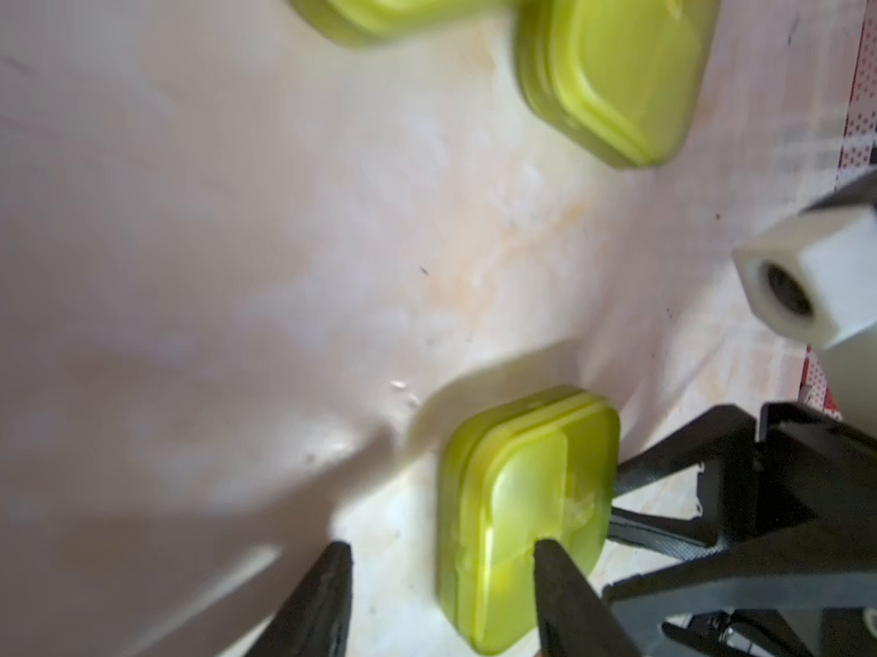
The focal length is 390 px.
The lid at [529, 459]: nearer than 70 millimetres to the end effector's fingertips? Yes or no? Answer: Yes.
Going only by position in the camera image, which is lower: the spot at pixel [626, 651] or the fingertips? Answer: The spot at pixel [626, 651].
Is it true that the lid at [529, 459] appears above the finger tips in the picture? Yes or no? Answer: Yes.
